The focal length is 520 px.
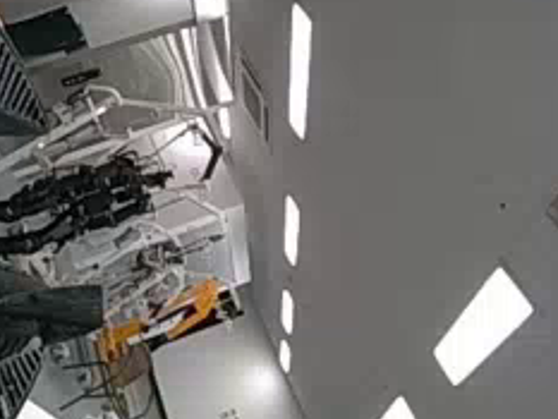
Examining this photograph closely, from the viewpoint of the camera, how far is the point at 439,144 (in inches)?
114.63

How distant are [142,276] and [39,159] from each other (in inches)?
59.55

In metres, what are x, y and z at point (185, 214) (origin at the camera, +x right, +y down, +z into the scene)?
(-1.168, 0.062, 6.367)

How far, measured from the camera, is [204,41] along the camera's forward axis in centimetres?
648.1

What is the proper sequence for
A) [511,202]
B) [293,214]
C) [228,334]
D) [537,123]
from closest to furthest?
[537,123]
[511,202]
[293,214]
[228,334]

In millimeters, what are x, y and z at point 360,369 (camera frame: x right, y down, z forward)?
(825, 1664, 5426)

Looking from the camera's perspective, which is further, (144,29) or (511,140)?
(144,29)

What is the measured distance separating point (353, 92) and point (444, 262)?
4.247 ft

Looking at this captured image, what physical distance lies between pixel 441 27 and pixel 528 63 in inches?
21.56

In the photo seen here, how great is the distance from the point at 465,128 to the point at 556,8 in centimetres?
76.1

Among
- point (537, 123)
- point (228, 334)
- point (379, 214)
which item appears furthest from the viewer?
point (228, 334)

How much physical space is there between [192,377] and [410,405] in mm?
4481

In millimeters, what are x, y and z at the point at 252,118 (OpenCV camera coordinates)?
(-326, -1061, 6136)

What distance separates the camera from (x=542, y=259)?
8.040 feet

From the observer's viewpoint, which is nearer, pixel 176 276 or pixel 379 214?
pixel 379 214

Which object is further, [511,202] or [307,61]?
[307,61]

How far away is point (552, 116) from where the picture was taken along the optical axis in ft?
7.021

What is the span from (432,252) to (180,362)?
5.828 meters

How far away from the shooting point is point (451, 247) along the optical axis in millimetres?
3129

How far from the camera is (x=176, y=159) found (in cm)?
578.4

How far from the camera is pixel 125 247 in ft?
16.175

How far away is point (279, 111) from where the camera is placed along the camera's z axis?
5248 mm

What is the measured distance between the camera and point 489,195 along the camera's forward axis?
265.8cm
